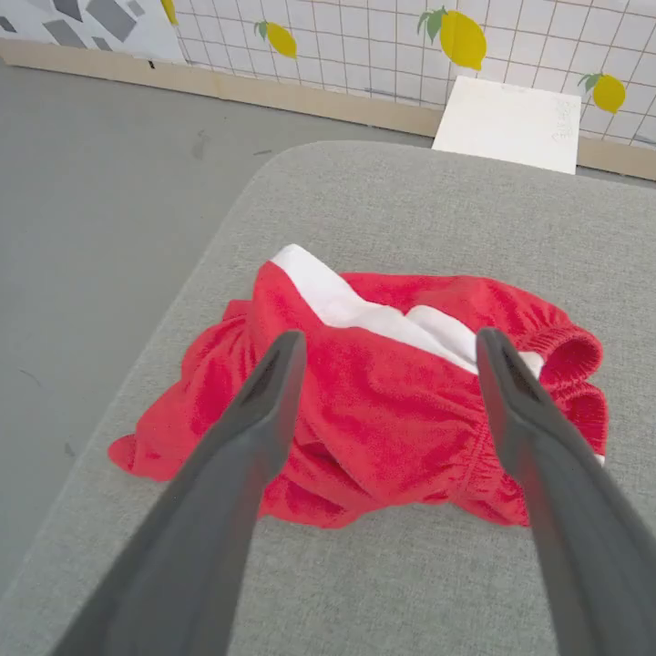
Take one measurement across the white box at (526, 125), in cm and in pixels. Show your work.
Physical size: about 21.7 cm
Opposite edges: (445, 111), (578, 135)
Size in pixels = sqrt((578 - 445)^2 + (135 - 111)^2) = 135 px
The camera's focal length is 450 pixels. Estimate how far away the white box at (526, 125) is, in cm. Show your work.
Depth = focal length * physical size / size in pixels = 450 * 21.7 / 135 = 72.3 cm
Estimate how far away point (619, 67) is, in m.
0.704
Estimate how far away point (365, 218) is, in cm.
34.4
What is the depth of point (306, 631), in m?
0.203
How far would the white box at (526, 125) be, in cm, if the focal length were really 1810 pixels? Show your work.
Depth = focal length * physical size / size in pixels = 1810 * 21.7 / 135 = 290.9 cm
